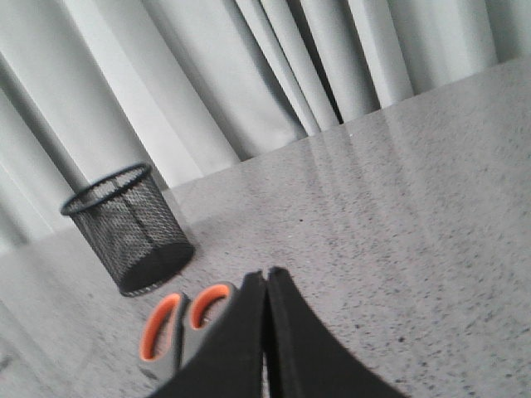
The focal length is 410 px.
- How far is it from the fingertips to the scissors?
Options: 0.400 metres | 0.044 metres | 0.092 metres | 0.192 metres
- 0.192 metres
